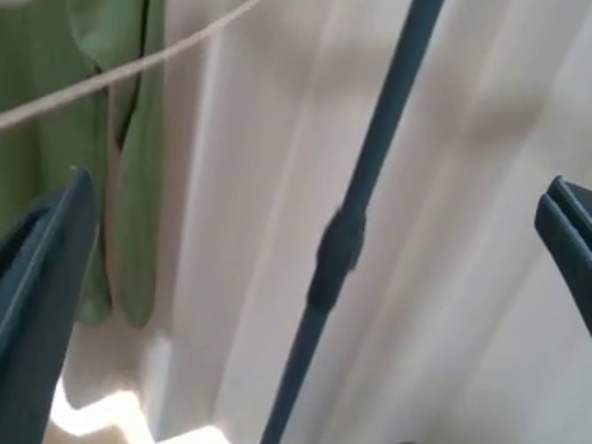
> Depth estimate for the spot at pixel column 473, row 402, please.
~0.921 m
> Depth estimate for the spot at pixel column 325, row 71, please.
~0.657 m
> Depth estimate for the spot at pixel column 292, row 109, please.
~0.689 m
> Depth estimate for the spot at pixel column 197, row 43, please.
~0.658 m
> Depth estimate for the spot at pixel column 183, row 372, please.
~1.002 m
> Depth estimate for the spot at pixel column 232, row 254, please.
~0.834 m
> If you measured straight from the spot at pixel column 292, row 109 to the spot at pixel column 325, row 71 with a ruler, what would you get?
~0.059 m
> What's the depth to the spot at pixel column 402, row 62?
~0.395 m
